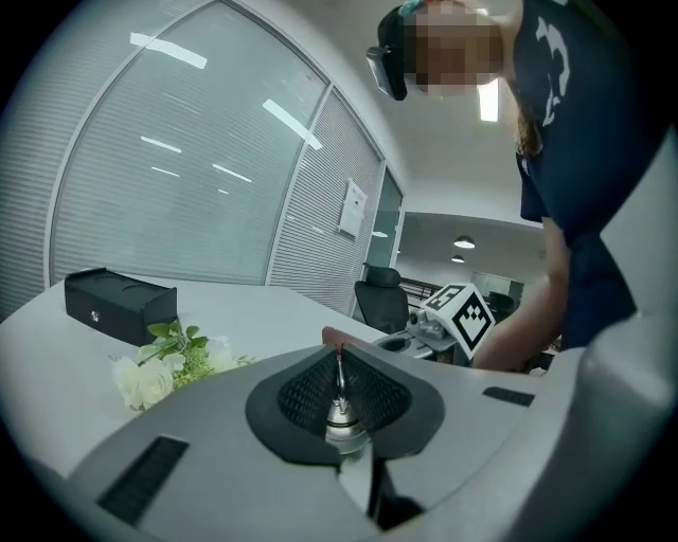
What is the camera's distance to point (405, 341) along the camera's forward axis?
0.196 metres

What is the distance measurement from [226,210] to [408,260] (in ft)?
10.883

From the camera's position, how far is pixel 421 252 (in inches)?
122.58

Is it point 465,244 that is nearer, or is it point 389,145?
point 389,145

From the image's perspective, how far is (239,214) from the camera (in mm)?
700

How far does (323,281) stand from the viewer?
1272 mm

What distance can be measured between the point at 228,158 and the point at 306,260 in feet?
2.502

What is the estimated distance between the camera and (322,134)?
96.1cm

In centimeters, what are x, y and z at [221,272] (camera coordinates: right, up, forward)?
(-56.7, -2.4, 68.3)

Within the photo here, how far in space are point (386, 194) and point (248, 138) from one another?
1738 mm

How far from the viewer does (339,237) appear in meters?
1.330

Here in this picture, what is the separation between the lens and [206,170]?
1.708 ft

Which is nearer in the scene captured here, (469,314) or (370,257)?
(469,314)

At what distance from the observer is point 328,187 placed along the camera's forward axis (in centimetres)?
112.6

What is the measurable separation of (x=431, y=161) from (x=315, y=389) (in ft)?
11.233

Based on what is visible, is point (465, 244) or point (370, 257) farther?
point (465, 244)

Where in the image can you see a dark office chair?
(380, 296)

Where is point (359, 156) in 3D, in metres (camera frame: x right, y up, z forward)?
(0.208, 1.065, 1.334)
